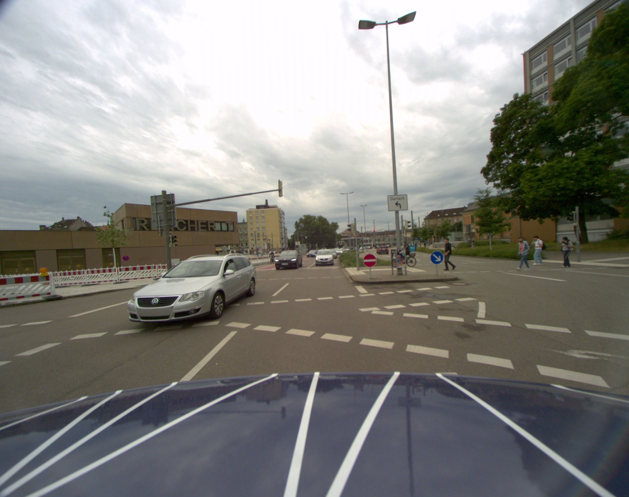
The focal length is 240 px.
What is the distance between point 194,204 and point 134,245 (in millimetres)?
14477

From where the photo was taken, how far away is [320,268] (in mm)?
19961

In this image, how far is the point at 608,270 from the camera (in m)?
12.1

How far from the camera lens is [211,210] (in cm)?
3193

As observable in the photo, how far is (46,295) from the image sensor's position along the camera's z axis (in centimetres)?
1014

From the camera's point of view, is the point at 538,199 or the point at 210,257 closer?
the point at 538,199

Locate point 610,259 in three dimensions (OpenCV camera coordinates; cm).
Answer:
(1966, 73, 1544)

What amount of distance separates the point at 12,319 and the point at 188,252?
75.7 ft

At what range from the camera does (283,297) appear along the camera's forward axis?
28.0 feet

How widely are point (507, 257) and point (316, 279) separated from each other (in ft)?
57.5

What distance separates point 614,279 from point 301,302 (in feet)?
41.8

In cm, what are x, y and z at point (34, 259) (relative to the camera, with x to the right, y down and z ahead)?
(-2415, 97, 2075)

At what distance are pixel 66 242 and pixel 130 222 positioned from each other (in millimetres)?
5227

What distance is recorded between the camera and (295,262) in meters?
19.6

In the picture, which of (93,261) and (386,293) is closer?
(386,293)

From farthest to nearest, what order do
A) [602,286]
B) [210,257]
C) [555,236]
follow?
[555,236] > [210,257] > [602,286]

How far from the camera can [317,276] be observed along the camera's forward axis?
14675 mm

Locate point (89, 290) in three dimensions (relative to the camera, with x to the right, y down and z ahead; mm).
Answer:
(-12740, 2407, 13515)

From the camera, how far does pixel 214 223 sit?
105ft

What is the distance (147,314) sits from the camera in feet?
15.2

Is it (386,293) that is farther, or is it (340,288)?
(340,288)

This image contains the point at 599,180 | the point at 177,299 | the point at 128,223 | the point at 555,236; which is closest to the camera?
the point at 177,299

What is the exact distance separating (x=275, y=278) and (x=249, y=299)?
644 cm
